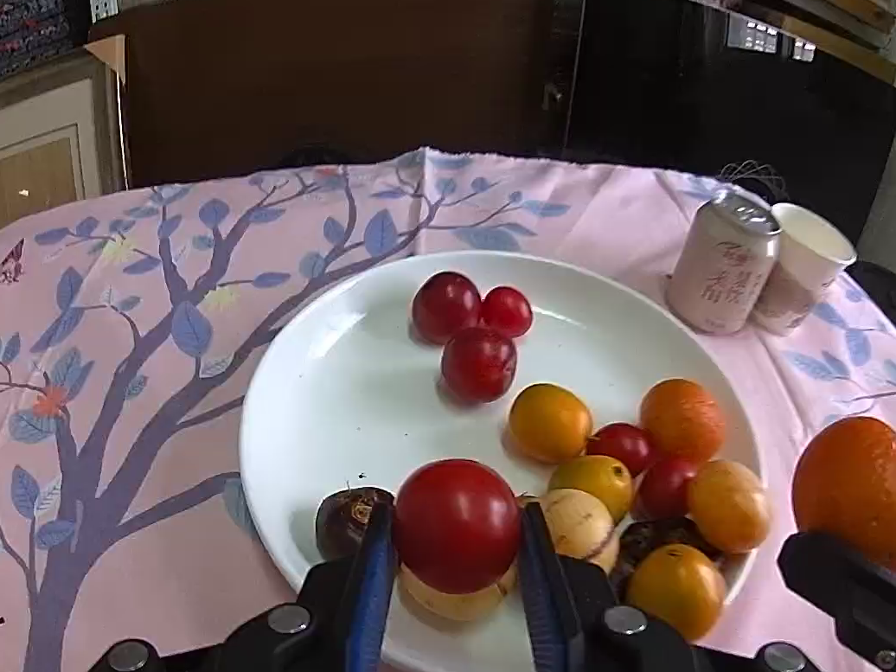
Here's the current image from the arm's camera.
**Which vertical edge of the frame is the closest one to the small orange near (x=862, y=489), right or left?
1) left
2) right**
2) right

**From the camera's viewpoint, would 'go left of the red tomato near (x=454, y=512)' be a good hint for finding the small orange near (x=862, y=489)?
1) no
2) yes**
1) no

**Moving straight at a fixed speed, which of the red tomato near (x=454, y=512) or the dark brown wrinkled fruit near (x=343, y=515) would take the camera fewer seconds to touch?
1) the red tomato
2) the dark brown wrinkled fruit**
1) the red tomato

